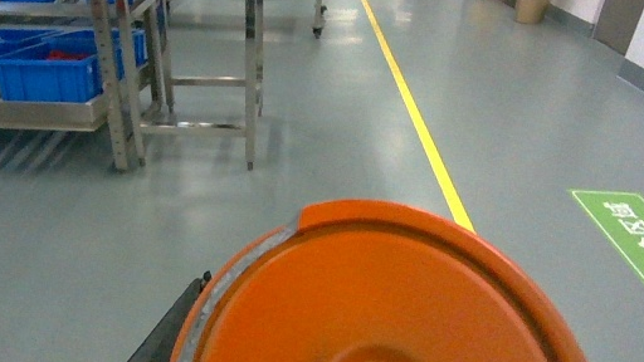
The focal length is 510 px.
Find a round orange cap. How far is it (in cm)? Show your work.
Pixel: (391, 356)
Edge pixels: (179, 334), (571, 334)
Apparent size = 571 - 179 = 392 px
Physical size ≈ 5.5 cm
Depth = focal length × physical size / apparent size = 510 × 5.5 / 392 = 7.2 cm
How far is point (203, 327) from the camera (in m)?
0.076
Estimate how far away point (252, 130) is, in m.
2.071
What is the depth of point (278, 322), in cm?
7.6
